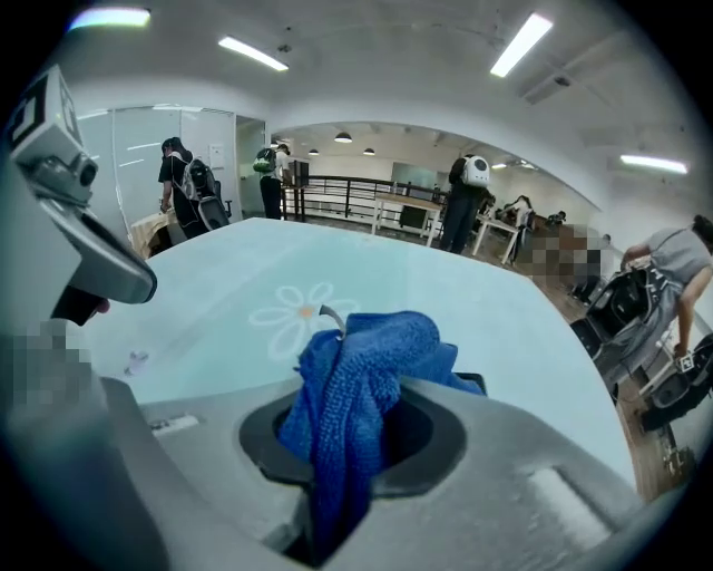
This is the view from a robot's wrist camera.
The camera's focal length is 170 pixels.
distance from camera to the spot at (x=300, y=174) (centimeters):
267.3
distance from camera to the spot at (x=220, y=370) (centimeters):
15.1
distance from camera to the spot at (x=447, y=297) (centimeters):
31.6
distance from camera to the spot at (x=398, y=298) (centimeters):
30.0
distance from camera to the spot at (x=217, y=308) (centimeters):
22.9
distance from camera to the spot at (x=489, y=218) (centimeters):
260.2
